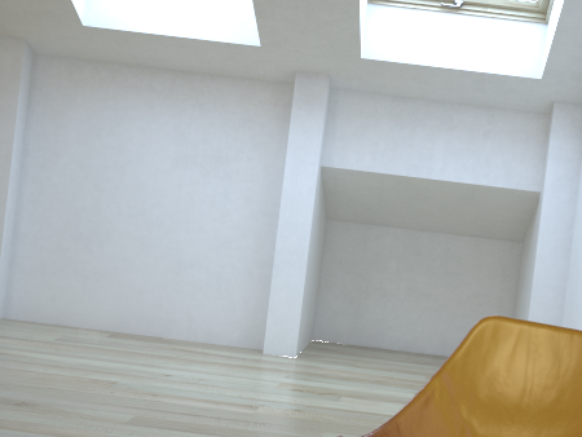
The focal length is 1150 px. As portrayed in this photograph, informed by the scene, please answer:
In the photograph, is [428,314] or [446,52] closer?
[446,52]

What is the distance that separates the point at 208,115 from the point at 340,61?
3.11ft

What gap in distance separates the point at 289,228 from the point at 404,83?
111 cm

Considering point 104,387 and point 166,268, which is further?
point 166,268

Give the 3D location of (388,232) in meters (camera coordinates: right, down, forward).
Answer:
(0.67, 0.09, 7.89)

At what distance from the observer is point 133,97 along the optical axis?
23.7 feet

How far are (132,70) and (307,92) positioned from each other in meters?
1.12

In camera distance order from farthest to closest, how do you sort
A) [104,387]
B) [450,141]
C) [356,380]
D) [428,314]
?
[428,314], [450,141], [356,380], [104,387]

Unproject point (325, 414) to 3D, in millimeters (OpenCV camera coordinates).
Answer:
(155, 878, 5138)

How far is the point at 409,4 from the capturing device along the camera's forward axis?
664cm

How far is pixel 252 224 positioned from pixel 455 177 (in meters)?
1.29

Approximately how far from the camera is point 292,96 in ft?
23.3

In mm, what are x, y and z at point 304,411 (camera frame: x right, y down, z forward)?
(63, 867, 5150)

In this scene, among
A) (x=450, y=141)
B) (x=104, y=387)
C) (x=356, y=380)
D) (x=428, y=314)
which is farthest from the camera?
(x=428, y=314)

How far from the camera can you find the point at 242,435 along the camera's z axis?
4504 mm

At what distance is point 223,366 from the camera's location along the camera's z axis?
6266 mm

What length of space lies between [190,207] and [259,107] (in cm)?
75

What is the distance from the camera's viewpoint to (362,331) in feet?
25.9

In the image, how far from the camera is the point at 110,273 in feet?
23.8

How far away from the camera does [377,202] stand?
751cm

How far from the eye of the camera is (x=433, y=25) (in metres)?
6.62

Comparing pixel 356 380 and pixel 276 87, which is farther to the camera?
pixel 276 87

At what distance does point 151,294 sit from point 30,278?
764 millimetres
